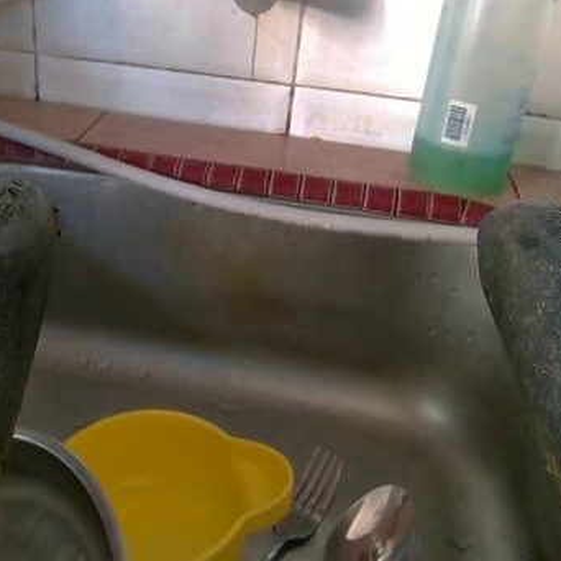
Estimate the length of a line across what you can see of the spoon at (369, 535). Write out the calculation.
Actual size ~ 4.6 cm
Edges: (328, 535), (410, 535)
Size in pixels = 410 - 328 = 82 px
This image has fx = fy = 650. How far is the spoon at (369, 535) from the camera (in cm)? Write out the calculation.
Depth = focal length * actual size / size in pixels = 650 * 4.6 / 82 = 36.5 cm
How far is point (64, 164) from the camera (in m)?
0.42
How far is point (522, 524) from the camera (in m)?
0.34
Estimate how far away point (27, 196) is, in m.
0.09
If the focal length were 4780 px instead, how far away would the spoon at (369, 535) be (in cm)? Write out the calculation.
Depth = focal length * actual size / size in pixels = 4780 * 4.6 / 82 = 268.1 cm
